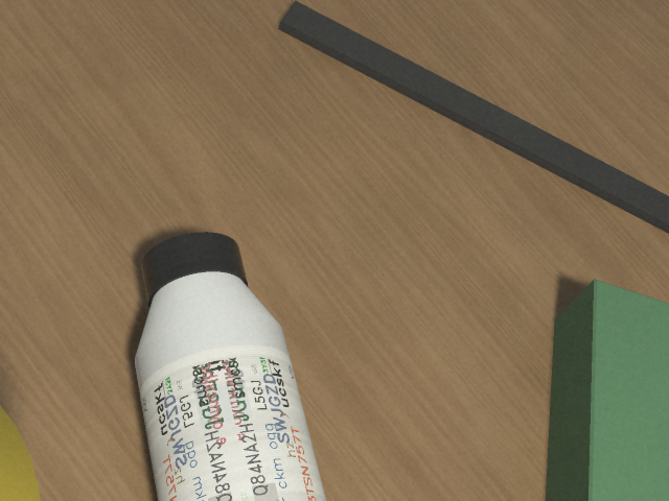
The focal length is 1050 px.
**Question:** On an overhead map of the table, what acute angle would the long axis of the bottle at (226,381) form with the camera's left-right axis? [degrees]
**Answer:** 75 deg

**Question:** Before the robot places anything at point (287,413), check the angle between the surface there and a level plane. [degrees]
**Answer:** 34 deg

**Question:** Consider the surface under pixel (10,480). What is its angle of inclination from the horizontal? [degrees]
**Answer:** 56 deg

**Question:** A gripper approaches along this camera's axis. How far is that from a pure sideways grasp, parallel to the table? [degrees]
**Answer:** 53 deg

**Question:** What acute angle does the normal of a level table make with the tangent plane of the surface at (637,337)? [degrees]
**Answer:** 90 deg

